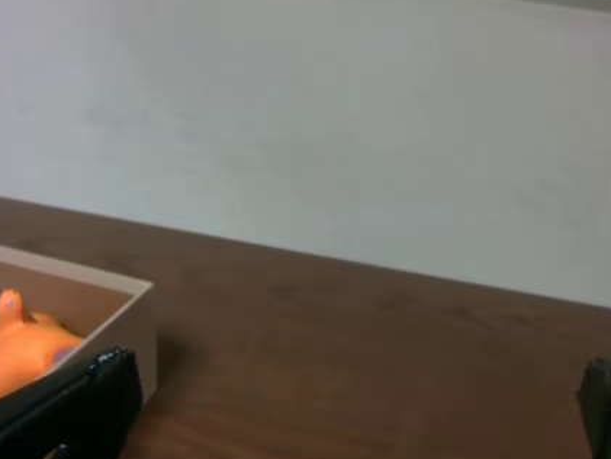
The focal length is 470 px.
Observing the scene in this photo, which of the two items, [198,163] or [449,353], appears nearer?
[449,353]

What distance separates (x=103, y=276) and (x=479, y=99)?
437 millimetres

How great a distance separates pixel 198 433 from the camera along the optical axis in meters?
0.369

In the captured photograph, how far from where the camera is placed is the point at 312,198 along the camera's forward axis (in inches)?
24.85

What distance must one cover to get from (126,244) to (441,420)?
0.440 m

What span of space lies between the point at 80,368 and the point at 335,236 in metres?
0.564

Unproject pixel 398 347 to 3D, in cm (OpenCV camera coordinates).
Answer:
(9.7, 12.3, 48.5)

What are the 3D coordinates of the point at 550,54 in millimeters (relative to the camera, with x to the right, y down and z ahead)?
(278, -199, 501)

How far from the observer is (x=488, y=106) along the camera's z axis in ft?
1.765

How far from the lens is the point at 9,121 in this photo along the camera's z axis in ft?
2.227

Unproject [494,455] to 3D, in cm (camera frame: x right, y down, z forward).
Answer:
(15.1, 18.1, 36.6)

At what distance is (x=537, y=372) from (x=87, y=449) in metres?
0.482

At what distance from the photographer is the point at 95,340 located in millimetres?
307

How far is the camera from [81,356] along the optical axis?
0.981ft

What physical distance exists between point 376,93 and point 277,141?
140 millimetres

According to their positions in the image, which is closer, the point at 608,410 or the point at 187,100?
the point at 608,410

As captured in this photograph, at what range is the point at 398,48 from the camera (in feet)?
1.756

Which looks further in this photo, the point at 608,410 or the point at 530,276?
the point at 530,276

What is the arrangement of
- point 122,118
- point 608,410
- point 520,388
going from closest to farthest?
1. point 608,410
2. point 520,388
3. point 122,118

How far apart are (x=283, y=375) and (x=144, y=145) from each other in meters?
0.377

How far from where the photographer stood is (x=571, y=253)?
583mm

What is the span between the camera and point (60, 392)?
8.0 cm

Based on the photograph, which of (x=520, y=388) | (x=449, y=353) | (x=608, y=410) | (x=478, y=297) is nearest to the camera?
(x=608, y=410)
